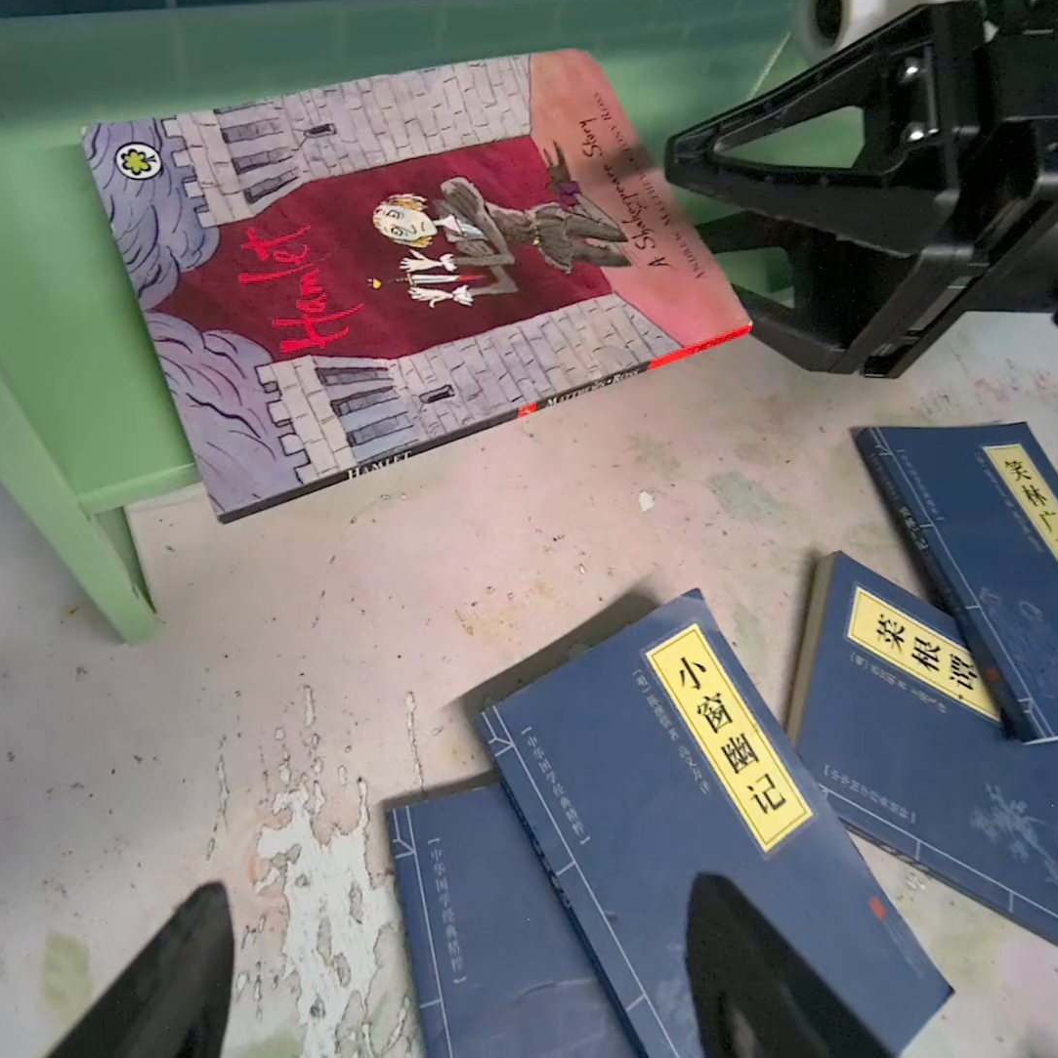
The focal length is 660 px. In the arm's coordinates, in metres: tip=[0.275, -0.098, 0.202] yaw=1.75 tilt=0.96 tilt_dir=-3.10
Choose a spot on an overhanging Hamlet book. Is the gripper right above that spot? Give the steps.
Overhanging Hamlet book: pixel (407, 291)
Going straight down, the gripper lands at: (355, 903)
Gap right in the image ≈ -0.004 m
Gap up in the image ≈ 0.170 m
Image right, in the arm's axes = (cos(yaw), sin(yaw)) = (cos(1.75), sin(1.75)) = (-0.178, 0.984)
Image up, in the arm's axes = (-sin(yaw), cos(yaw)) = (-0.984, -0.178)
Move = gap right * image right + gap up * image up = -0.004 * (-0.178, 0.984) + 0.170 * (-0.984, -0.178) = (-0.167, -0.034) m
New position = tip + move = (0.275, -0.098) + (-0.167, -0.034) = (0.108, -0.132) m
Distance to move = sqrt((-0.167)^2 + (-0.034)^2) = 0.170 m
Lined up (within 0.02 m)? 0.170 >= 0.02, so no
